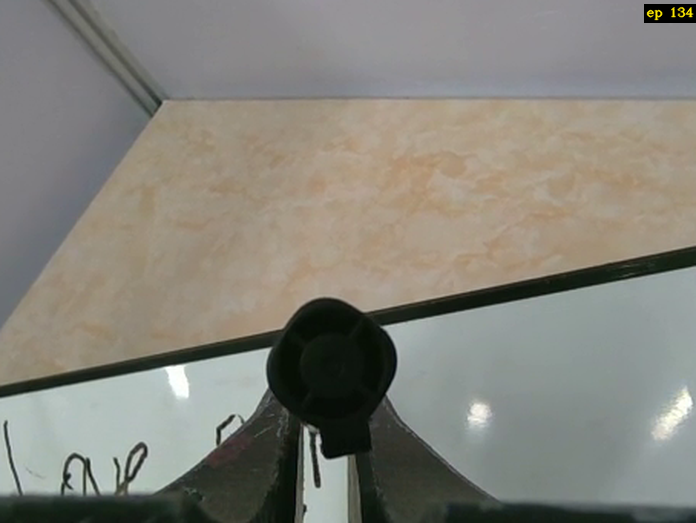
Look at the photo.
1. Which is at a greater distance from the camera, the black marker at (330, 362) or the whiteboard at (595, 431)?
The whiteboard lies farther out.
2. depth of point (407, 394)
8.0 in or so.
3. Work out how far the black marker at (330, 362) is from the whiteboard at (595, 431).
That's roughly 5.4 in.
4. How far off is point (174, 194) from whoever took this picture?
27.3 in or so.
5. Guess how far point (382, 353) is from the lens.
3.2 in, roughly.
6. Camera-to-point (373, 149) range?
About 23.3 in from the camera.
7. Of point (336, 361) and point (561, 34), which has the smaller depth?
Point (336, 361) is nearer the lens.
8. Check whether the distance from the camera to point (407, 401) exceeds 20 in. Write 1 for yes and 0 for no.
0
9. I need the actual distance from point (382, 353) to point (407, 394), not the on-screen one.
5.0 in
